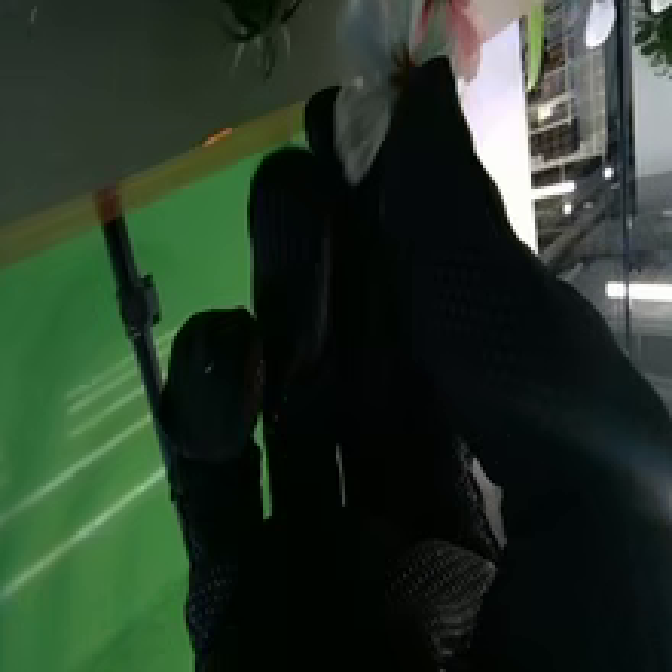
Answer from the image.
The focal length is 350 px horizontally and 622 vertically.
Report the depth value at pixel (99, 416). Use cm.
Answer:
roughly 115.1 centimetres
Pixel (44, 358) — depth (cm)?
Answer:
roughly 106.9 centimetres
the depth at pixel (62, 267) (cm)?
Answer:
roughly 109.0 centimetres
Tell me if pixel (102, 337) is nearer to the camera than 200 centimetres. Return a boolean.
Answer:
true
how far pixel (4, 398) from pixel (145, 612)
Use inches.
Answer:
roughly 23.4 inches
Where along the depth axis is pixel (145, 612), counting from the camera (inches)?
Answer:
roughly 49.6 inches
